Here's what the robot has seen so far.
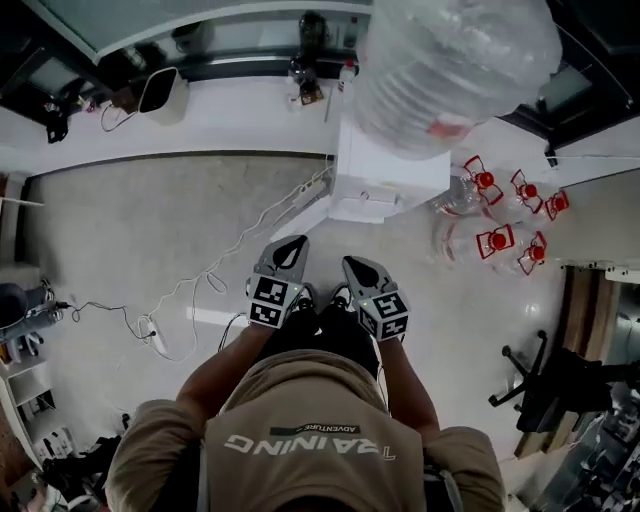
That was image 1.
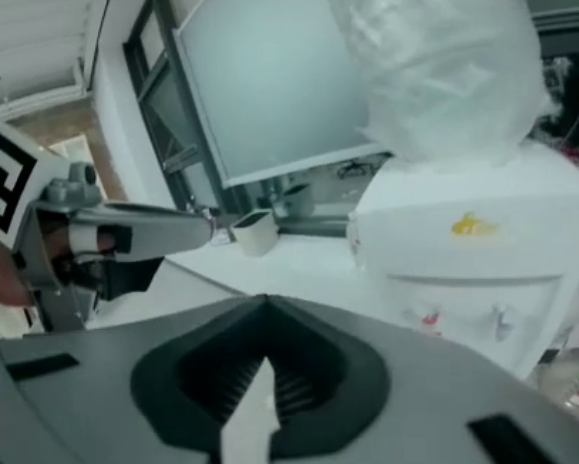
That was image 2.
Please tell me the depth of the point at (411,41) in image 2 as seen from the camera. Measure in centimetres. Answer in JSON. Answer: {"value_cm": 16.2}
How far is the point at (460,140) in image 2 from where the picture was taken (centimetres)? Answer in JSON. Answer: {"value_cm": 20.8}
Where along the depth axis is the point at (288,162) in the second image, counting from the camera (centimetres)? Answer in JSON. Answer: {"value_cm": 117.7}
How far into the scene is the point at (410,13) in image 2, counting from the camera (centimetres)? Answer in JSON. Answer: {"value_cm": 13.9}
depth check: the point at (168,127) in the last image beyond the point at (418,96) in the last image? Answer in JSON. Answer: {"value": true}
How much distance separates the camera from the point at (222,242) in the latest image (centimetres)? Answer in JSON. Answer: {"value_cm": 157.2}
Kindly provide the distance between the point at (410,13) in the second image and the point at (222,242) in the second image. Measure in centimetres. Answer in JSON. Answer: {"value_cm": 159.6}
